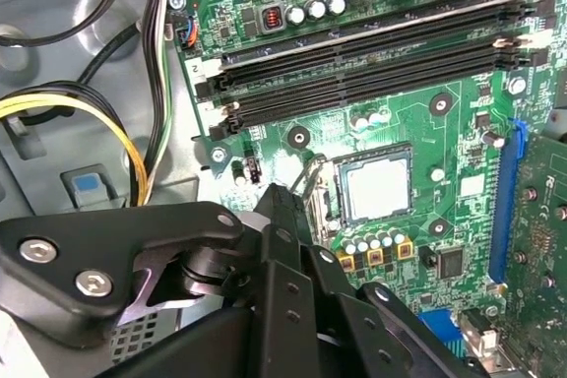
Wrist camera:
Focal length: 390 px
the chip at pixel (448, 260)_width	1.7 centimetres
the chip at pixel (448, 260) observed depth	25.1 centimetres
